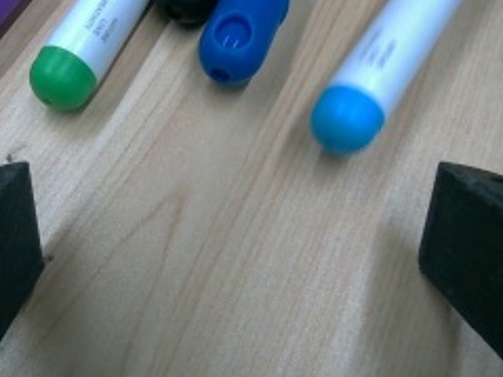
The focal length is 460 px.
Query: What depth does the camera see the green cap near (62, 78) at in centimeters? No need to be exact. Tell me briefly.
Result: Looks like 10 centimeters.
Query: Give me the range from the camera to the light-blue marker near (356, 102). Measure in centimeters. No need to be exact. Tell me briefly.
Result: That's 10 centimeters.
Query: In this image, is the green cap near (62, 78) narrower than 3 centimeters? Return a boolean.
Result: True
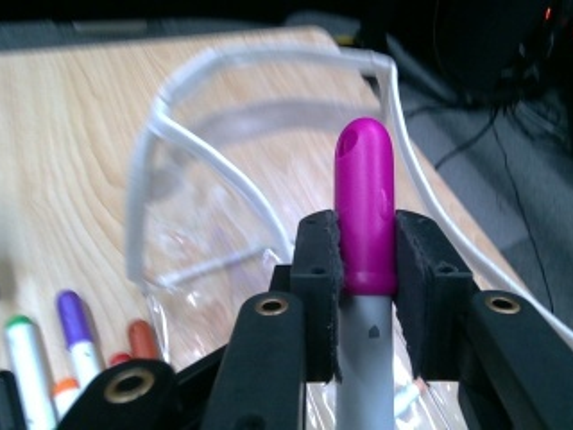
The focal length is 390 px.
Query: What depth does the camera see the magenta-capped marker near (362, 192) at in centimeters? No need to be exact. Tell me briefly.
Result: Looks like 11 centimeters.
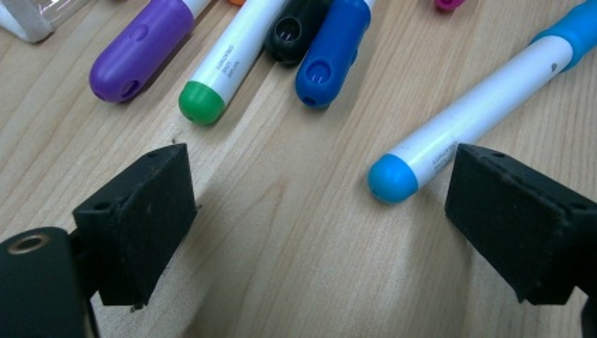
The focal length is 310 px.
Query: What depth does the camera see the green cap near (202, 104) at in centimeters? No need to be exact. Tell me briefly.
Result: Looks like 10 centimeters.
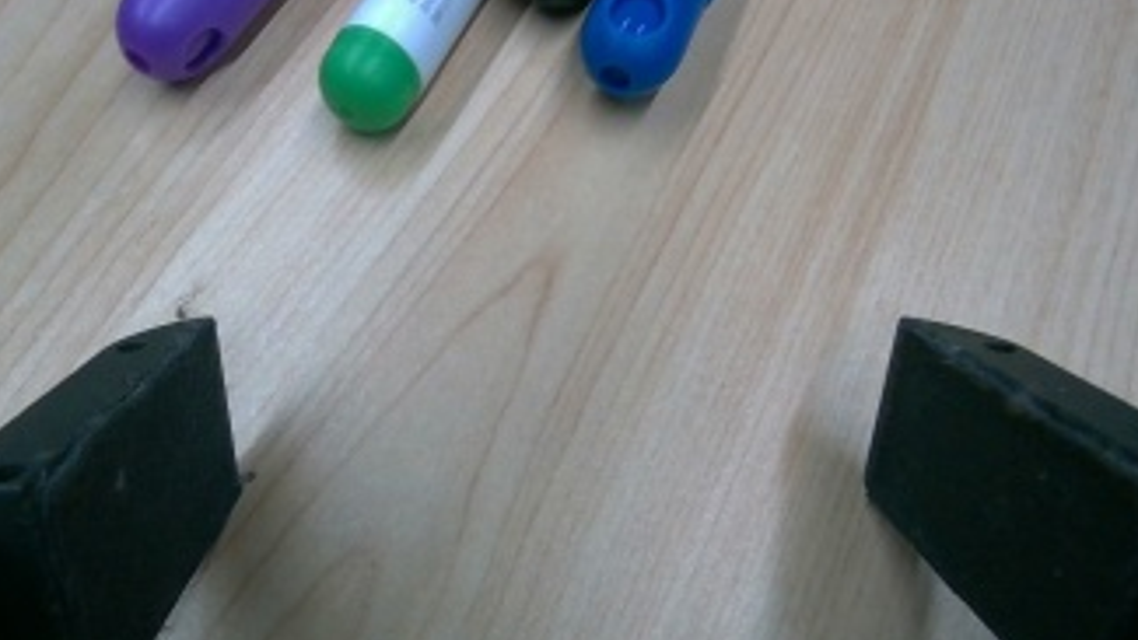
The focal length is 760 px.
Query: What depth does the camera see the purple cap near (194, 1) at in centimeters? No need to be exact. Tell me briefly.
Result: Looks like 12 centimeters.
